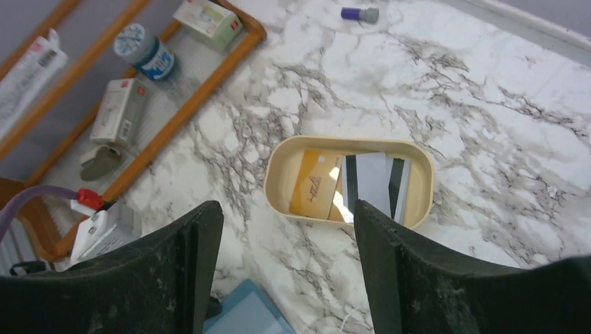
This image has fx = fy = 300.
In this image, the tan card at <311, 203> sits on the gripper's right.
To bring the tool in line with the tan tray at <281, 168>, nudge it left.
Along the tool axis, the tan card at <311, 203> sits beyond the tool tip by 13cm.
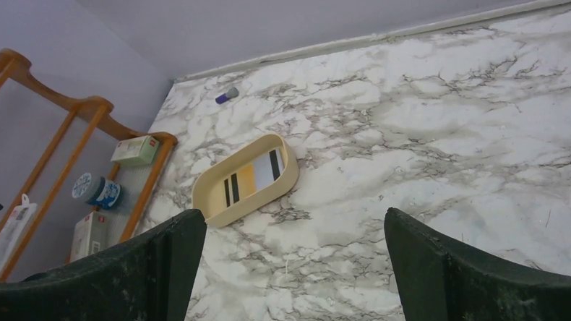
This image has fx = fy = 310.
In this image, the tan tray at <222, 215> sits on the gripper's left.
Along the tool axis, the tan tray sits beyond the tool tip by 18cm.
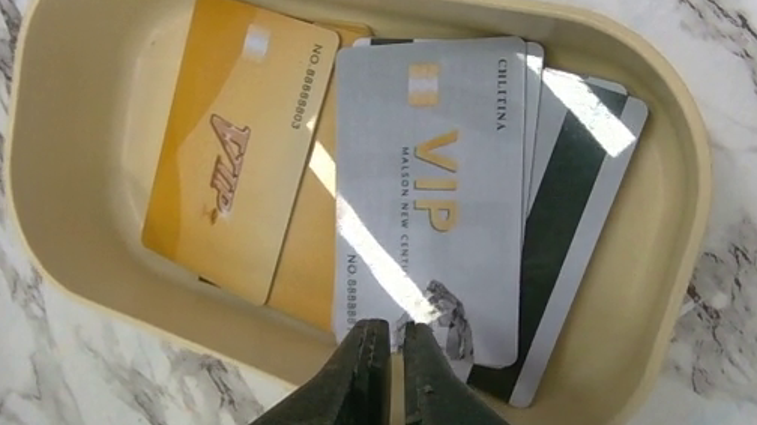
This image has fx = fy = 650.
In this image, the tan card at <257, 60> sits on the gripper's left.
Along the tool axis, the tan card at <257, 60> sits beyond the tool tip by 9cm.
